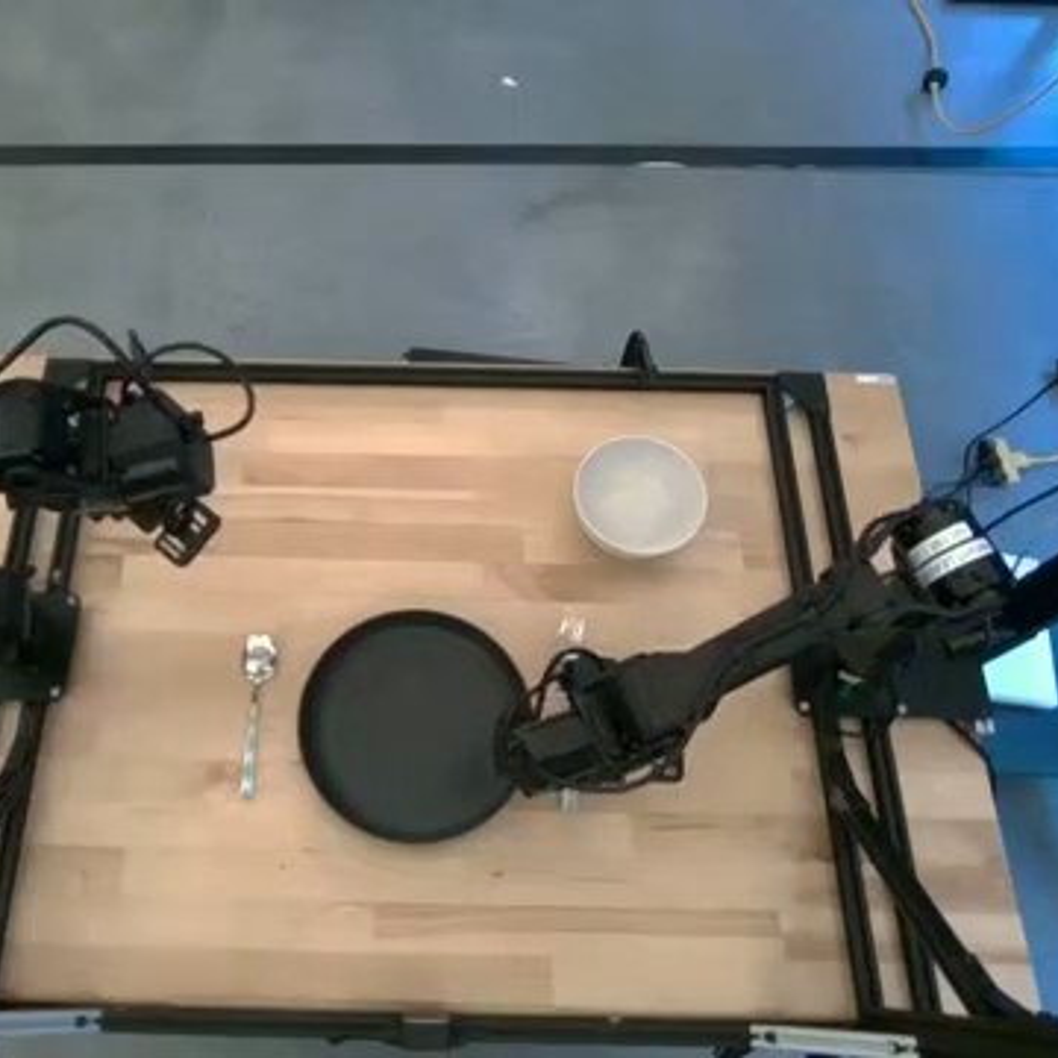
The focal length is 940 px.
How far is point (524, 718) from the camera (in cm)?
91.3
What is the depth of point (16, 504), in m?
0.70
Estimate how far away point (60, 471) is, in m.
0.65
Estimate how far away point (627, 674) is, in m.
0.76
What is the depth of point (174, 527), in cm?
80.6
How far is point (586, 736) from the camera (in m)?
0.79
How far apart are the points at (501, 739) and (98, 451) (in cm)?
46.6
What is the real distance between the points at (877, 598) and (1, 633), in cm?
77.1
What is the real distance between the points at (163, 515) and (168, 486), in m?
0.11
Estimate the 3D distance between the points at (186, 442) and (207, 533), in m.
0.13
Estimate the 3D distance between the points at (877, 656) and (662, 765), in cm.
22.7
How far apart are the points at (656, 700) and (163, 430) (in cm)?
43.3
